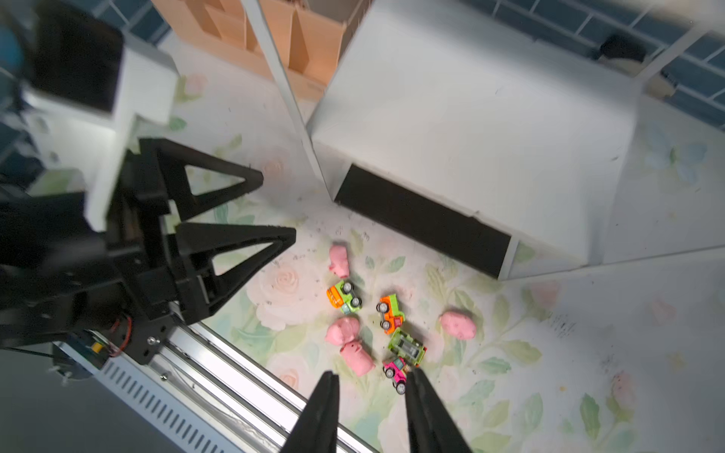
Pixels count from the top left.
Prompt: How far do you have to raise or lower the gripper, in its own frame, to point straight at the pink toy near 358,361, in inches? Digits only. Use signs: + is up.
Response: -8

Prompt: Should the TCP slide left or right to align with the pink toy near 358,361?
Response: left

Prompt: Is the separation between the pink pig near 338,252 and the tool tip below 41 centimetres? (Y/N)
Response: Y.

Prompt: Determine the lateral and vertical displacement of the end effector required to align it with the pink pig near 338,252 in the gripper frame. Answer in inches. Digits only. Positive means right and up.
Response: (-2, -4)

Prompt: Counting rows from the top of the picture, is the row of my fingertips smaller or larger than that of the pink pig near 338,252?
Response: Larger.

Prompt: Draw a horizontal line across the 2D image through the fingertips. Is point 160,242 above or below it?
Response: Above.

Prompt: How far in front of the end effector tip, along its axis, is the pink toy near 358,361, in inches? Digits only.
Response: 7

